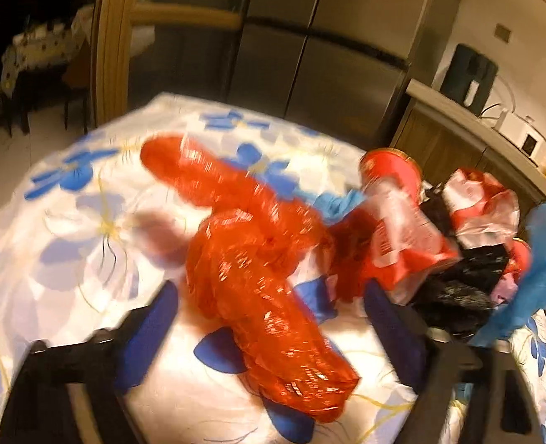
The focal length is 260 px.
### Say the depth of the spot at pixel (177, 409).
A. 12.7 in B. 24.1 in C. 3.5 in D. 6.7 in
C

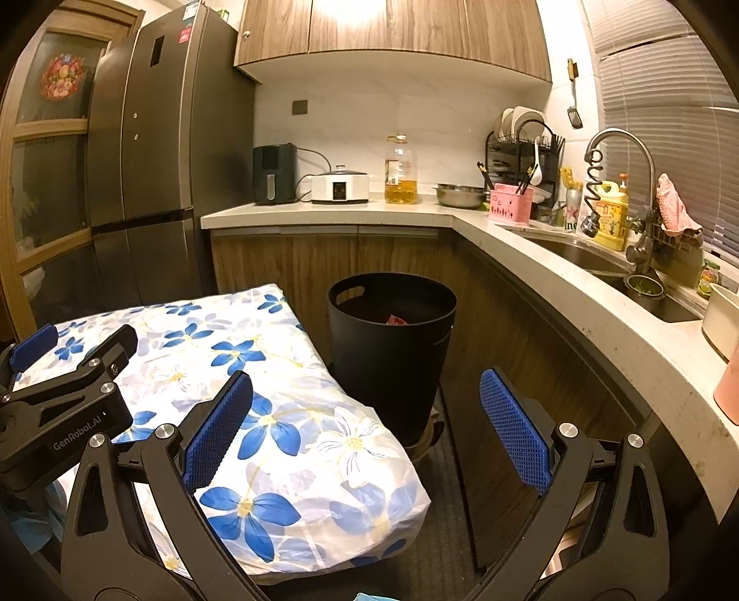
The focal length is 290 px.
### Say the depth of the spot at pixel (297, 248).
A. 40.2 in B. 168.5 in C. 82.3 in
A

